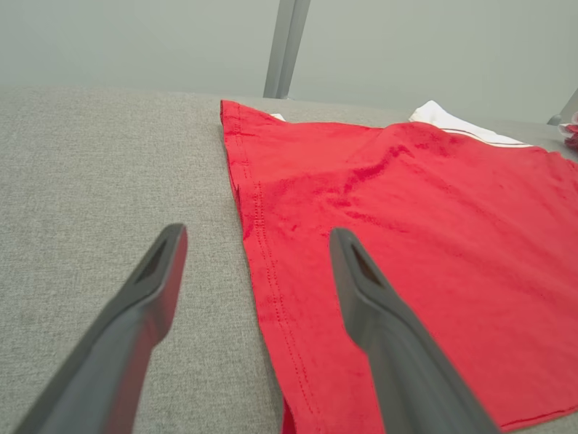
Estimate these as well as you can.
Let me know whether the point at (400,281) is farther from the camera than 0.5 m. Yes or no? no
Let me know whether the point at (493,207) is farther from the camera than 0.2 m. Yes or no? yes
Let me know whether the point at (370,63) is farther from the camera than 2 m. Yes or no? no
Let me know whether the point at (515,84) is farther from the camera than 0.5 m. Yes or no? yes
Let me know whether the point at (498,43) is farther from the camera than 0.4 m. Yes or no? yes
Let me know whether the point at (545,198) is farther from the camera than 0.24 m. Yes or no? yes
